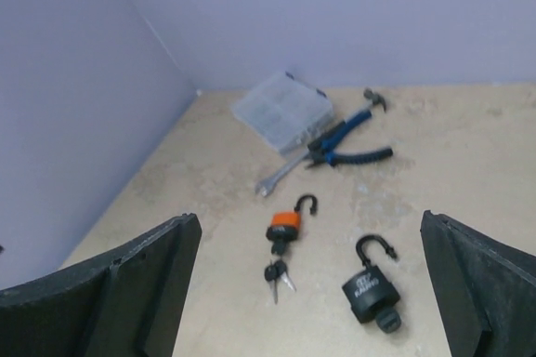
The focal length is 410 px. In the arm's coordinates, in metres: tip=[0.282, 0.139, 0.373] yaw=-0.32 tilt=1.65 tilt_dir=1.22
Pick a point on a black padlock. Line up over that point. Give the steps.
Black padlock: pixel (365, 289)
Going straight down, the gripper lands: below the picture
Offset right in the picture ≈ -0.065 m
Offset up in the picture ≈ 0.142 m
Picture right, in the arm's axes = (cos(yaw), sin(yaw)) = (cos(-0.32), sin(-0.32)) = (0.949, -0.315)
Picture up, in the arm's axes = (-sin(yaw), cos(yaw)) = (0.315, 0.949)
Move = offset right × picture right + offset up × picture up = -0.065 × (0.949, -0.315) + 0.142 × (0.315, 0.949) = (-0.017, 0.155) m
New position = tip + move = (0.282, 0.139) + (-0.017, 0.155) = (0.265, 0.294) m
Distance to move = √((-0.017)² + 0.155²) = 0.156 m
Lined up already (within 0.02 m)? 0.156 ≥ 0.02, so no
